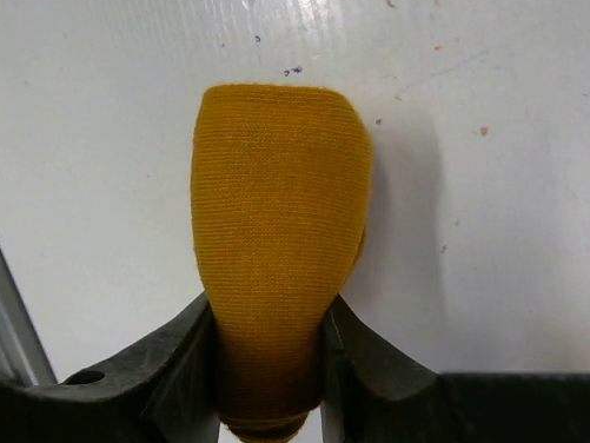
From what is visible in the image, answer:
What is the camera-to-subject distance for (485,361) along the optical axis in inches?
6.39

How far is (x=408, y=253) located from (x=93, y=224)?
140 mm

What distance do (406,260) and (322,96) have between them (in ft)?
0.253

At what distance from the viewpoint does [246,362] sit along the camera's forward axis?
83 mm

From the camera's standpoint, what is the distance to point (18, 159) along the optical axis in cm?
21.3

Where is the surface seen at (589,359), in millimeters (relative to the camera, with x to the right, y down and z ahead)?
(96, 45, 149)

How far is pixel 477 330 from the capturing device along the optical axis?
16.0 centimetres

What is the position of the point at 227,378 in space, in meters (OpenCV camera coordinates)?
(-0.011, 0.025, 0.074)

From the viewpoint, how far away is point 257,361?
3.37 inches

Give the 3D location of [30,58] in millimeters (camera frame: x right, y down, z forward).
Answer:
(-111, -69, 193)

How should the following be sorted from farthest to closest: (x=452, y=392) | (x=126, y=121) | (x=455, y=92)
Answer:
1. (x=126, y=121)
2. (x=455, y=92)
3. (x=452, y=392)

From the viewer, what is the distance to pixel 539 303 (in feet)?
0.491

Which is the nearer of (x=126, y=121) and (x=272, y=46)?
(x=272, y=46)

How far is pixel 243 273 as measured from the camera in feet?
0.332

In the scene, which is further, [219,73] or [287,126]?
[219,73]

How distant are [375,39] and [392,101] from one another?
20 millimetres

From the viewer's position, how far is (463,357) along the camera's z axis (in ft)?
0.540

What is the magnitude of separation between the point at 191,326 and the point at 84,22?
0.461 feet

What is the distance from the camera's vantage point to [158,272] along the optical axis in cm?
20.4

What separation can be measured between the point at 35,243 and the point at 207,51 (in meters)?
0.137

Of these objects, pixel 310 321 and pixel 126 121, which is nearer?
pixel 310 321

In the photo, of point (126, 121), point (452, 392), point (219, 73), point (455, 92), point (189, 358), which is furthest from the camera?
point (126, 121)

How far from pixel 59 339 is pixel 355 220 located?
20.4 cm
